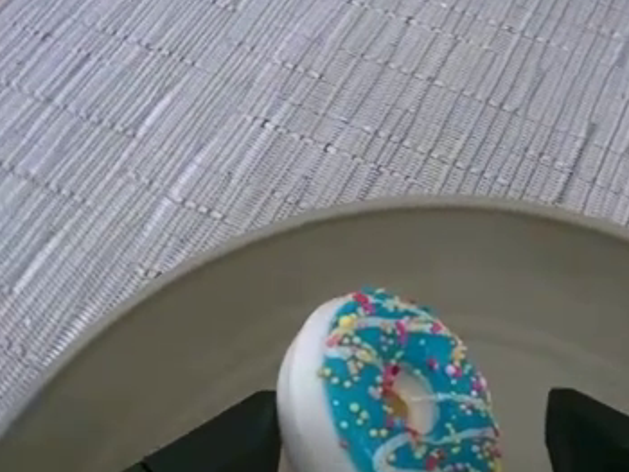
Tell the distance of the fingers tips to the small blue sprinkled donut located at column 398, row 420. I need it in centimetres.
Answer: 1.2
